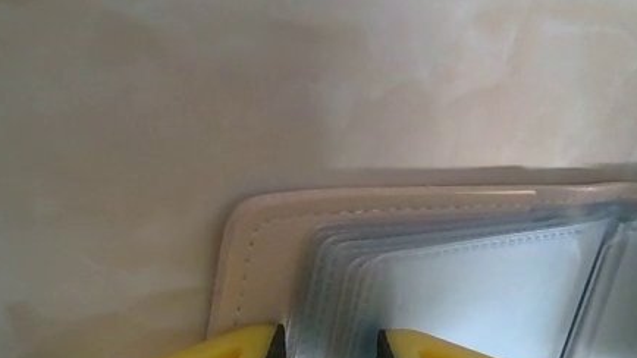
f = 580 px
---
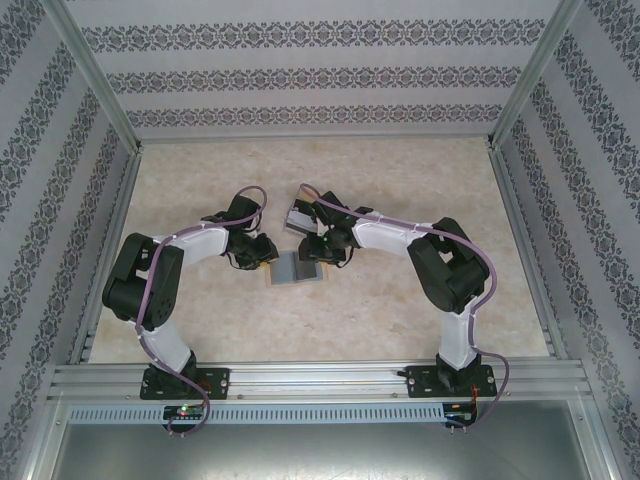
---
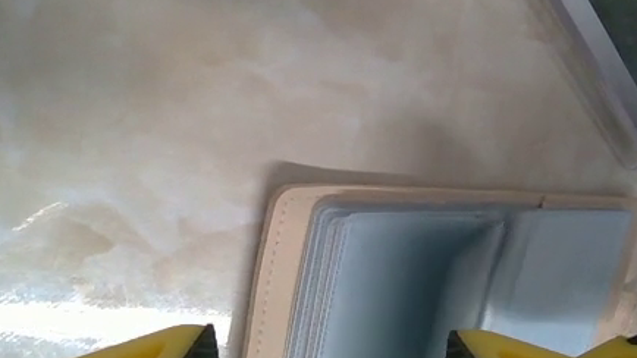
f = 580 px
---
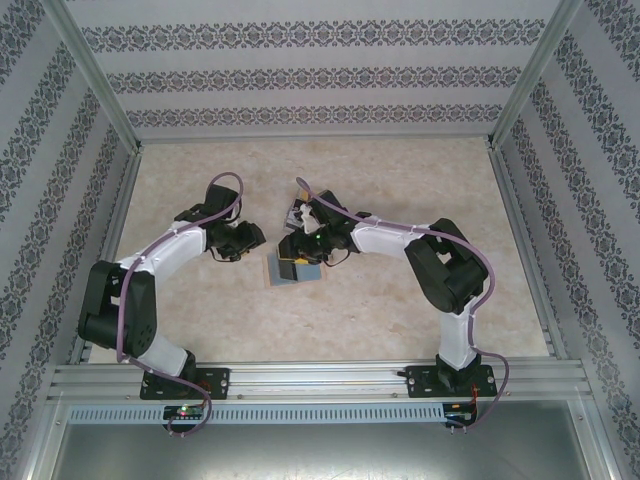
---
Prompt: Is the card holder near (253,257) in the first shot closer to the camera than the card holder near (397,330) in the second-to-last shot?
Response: yep

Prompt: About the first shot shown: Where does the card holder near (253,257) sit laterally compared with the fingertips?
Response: 0.5 in left

